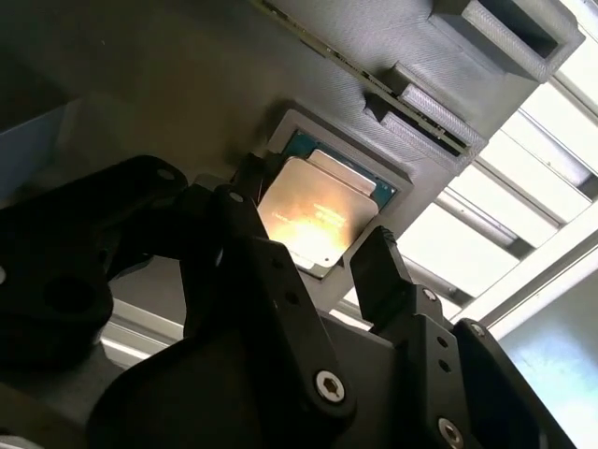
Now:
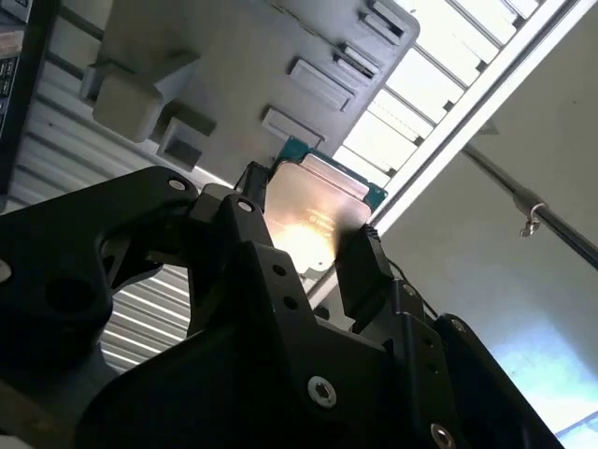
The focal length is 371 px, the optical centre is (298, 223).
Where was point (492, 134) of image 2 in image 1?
hidden
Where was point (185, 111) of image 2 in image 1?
hidden
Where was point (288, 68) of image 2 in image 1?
[267, 126]
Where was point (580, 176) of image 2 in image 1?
out of view
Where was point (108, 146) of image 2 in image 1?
out of view
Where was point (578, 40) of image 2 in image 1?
out of view
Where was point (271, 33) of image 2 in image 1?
[224, 52]
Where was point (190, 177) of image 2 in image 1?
hidden
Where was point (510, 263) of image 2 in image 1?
hidden
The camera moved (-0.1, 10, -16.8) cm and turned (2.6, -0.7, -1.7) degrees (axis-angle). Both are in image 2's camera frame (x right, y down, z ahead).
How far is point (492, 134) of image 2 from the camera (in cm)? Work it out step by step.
Same point in image 1: hidden, so can't triangulate
Depth by eye ≈ 120.0 cm
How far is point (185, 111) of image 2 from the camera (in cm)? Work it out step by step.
Same point in image 1: hidden, so can't triangulate
Depth by eye ≈ 32.2 cm
